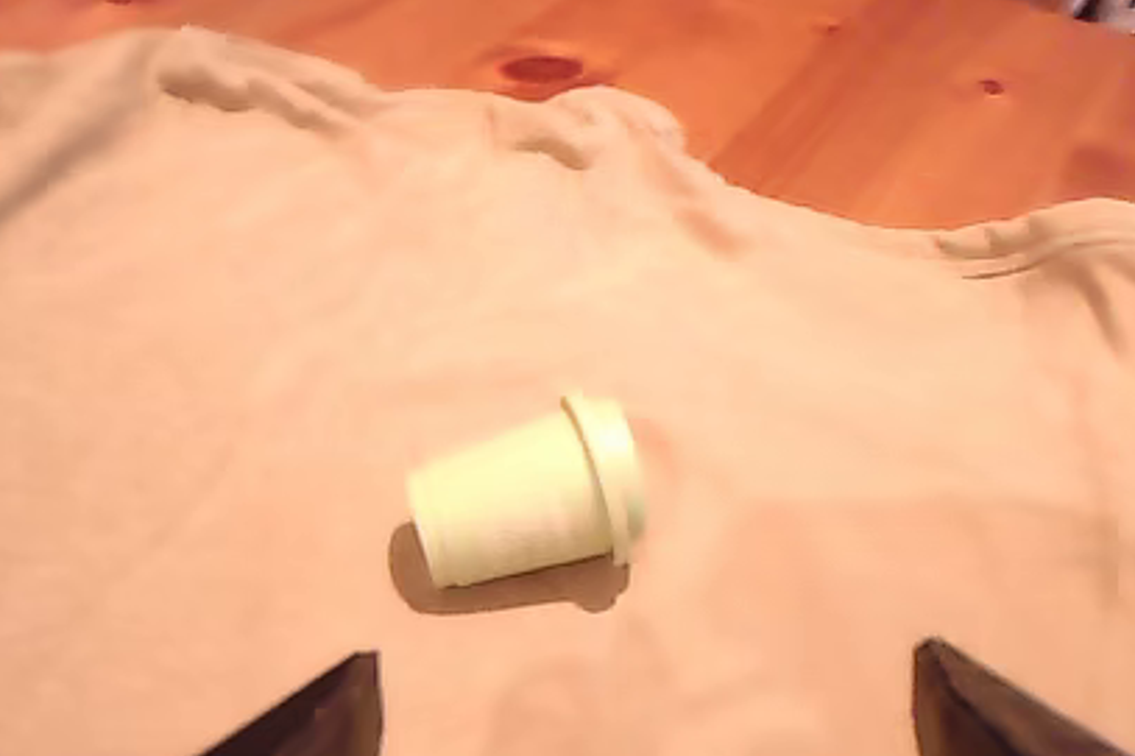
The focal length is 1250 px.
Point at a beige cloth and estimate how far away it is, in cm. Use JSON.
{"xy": [110, 428], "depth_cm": 27.2}
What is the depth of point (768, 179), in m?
0.371
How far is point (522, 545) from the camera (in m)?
0.240
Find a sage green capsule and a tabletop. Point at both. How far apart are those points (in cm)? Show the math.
Sage green capsule: at (528, 506), depth: about 23.8 cm
Tabletop: at (807, 6), depth: about 45.9 cm
Offset across the image: about 18.8 cm
Depth offset = 45.9 - 23.8 = 22.1 cm
Straight-line distance = sqrt(offset across the image^2 + depth offset^2) = sqrt(18.8^2 + 22.1^2) = 29.0 cm
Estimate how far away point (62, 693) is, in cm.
22.5
